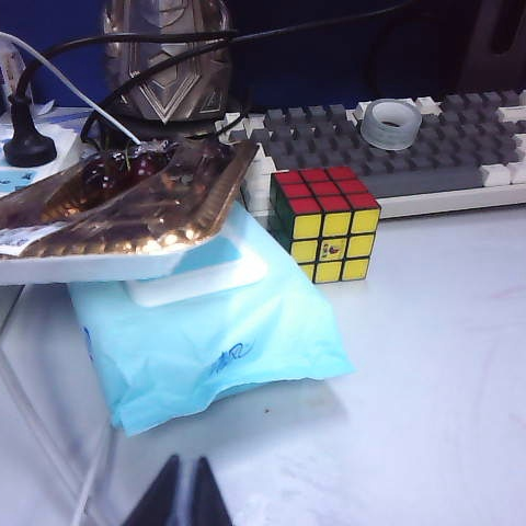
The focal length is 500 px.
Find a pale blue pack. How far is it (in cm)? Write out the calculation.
Position in the image: (207, 351)
Endpoints: (90, 355), (311, 281)
Apparent size = sqrt((311 - 90)^2 + (355 - 281)^2) = 233 px
Physical size: about 11.8 cm
Distance = focal length * physical size / apparent size = 500 * 11.8 / 233 = 25.3 cm
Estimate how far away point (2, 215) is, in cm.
24.1
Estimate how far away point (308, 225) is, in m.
0.30
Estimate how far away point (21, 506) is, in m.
0.22
